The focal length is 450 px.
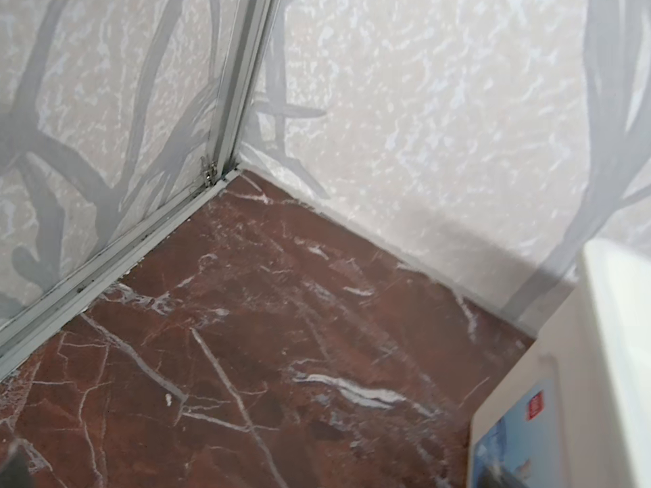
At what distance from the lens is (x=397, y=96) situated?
49.9cm

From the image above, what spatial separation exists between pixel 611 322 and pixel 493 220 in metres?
0.268

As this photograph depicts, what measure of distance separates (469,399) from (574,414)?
167mm

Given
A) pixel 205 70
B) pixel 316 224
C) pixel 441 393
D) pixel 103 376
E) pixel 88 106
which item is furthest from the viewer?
pixel 316 224

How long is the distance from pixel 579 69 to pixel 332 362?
1.063 feet

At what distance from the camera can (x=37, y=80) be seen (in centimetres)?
27.3

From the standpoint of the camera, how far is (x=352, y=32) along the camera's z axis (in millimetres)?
479

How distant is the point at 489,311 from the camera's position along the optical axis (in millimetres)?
537

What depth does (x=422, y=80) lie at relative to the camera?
48.3 cm

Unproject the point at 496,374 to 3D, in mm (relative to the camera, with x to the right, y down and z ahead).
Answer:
(156, 114, 470)

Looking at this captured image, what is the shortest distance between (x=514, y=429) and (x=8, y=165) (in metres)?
0.381

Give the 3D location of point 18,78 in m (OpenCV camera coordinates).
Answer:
(-0.195, -0.099, 0.258)

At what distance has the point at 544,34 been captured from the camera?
1.430 ft

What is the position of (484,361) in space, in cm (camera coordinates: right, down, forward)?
(14.8, 10.5, 47.7)

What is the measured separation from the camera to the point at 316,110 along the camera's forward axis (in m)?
0.532

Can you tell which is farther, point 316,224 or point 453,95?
point 316,224

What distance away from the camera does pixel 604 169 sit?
0.476m

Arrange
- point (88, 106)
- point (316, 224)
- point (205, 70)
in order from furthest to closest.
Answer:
point (316, 224) > point (205, 70) > point (88, 106)

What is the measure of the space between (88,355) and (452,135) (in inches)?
15.76

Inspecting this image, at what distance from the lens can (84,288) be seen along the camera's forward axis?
16.04 inches

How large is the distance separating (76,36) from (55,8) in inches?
1.05

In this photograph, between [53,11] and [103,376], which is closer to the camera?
[53,11]
